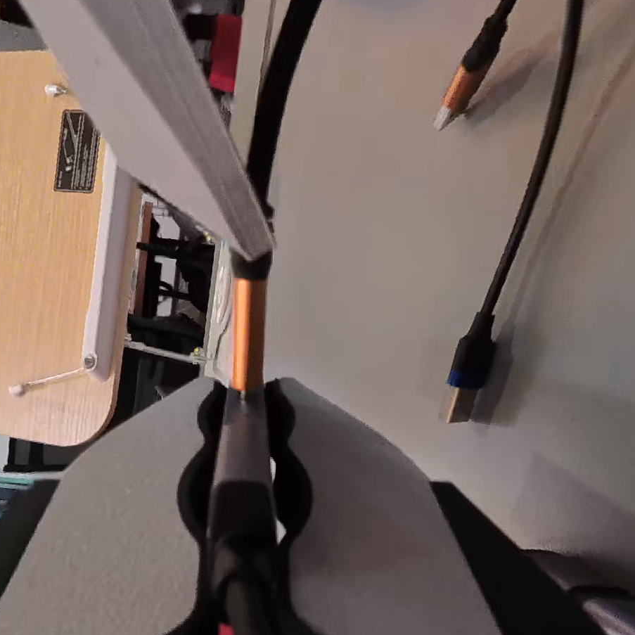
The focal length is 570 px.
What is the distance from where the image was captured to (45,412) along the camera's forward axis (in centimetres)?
47.1

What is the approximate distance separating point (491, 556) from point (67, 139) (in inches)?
20.78

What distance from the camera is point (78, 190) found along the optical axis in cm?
49.9

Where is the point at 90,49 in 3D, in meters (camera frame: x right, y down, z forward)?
(-0.030, -0.033, 0.078)

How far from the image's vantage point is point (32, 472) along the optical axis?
169.0cm

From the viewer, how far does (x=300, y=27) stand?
0.117 metres

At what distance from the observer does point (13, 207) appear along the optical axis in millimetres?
507

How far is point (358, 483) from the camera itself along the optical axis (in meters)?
0.092

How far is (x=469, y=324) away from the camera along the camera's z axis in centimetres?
20.9

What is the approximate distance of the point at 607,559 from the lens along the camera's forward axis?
0.137 meters

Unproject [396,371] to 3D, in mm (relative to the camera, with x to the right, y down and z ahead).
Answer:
(32, 26, 250)

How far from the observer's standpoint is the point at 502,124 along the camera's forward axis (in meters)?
0.217

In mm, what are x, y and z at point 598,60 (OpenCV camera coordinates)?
(74, -66, 181)

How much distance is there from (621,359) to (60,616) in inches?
5.45
